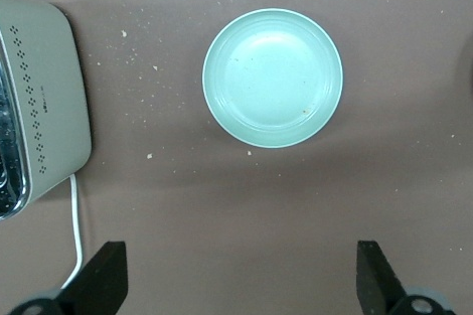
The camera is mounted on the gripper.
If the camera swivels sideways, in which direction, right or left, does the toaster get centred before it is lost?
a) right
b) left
b

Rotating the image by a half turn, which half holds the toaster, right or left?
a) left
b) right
b

